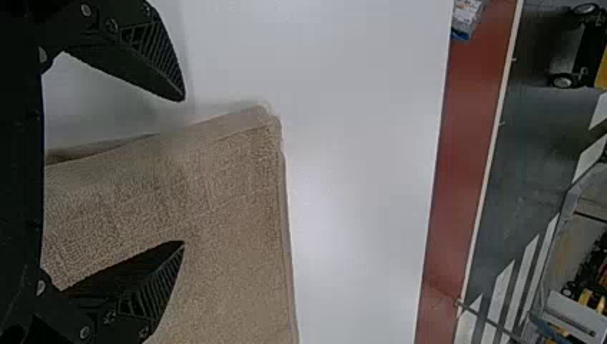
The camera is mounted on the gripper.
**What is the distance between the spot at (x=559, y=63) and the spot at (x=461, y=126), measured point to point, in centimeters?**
202.0 cm

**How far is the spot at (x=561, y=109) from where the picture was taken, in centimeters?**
383.2 cm

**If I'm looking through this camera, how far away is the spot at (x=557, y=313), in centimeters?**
587.1 cm

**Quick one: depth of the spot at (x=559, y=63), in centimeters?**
326.0 cm

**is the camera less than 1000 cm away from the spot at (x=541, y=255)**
yes

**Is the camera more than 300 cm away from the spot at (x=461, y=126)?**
no

